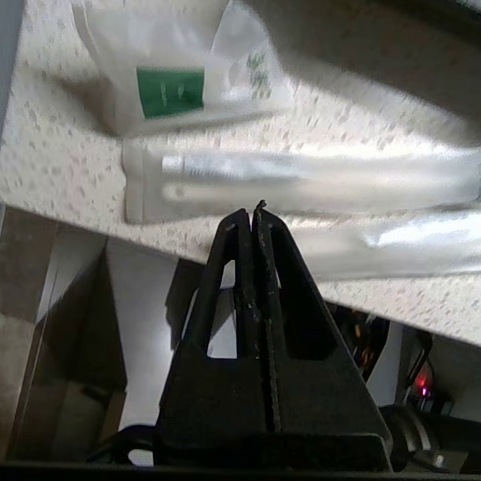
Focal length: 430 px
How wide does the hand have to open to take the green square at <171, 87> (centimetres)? 2.8
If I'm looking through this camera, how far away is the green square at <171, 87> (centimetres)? 18.6
